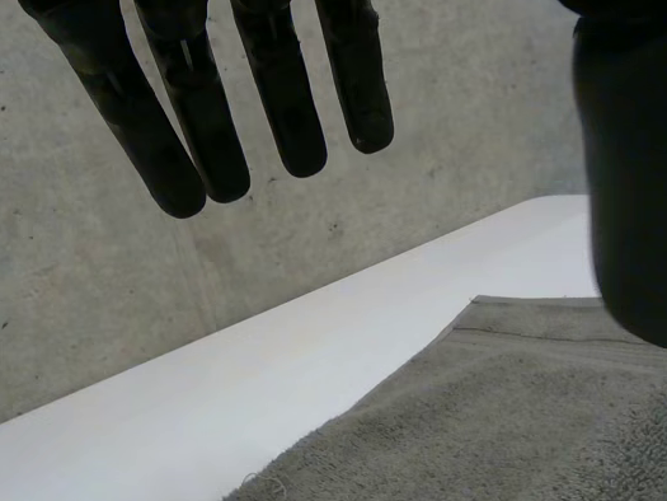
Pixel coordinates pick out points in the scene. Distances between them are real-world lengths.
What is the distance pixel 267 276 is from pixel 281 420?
30.1cm

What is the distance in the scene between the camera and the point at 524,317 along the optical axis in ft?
1.459

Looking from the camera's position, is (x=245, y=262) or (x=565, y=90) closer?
(x=245, y=262)

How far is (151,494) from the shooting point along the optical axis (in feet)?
1.177

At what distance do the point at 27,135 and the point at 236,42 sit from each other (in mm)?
270

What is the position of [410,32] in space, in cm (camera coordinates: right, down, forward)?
(12.1, -34.2, 77.4)

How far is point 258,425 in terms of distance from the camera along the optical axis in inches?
16.13

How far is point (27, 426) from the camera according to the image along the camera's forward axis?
0.515m

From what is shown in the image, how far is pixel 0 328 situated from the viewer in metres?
0.534

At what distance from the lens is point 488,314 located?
47.0cm

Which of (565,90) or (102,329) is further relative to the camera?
(565,90)

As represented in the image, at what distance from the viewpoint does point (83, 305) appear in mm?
572

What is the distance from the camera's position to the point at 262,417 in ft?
1.374

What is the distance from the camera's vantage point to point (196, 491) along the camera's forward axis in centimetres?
34.7

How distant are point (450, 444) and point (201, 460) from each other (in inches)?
7.69

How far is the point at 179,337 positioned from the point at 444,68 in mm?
584

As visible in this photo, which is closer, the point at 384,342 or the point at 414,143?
the point at 384,342

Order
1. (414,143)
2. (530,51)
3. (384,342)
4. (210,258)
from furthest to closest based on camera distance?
(530,51)
(414,143)
(210,258)
(384,342)

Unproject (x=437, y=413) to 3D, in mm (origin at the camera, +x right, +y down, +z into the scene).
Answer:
(68, 107, 327)

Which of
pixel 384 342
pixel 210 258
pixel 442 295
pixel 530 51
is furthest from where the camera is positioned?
pixel 530 51

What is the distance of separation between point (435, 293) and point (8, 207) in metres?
0.475

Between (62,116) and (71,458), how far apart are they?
1.160 feet

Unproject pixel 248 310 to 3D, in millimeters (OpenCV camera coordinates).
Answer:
(-115, 81, 675)
